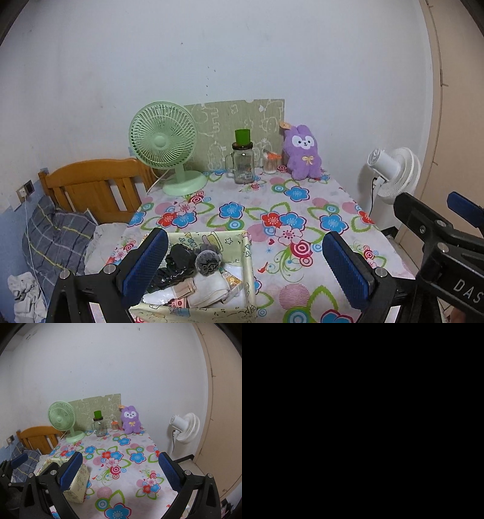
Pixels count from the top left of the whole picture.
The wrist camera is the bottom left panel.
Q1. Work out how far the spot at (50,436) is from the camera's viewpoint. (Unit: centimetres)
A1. 77.3 centimetres

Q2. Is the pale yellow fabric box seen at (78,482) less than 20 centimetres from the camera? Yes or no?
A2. No

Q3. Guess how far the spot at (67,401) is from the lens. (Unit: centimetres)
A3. 69.4 centimetres

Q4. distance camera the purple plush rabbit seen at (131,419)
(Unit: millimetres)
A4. 670 millimetres

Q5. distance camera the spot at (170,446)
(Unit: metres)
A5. 0.961 metres

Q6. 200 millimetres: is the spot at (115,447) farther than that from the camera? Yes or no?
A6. Yes

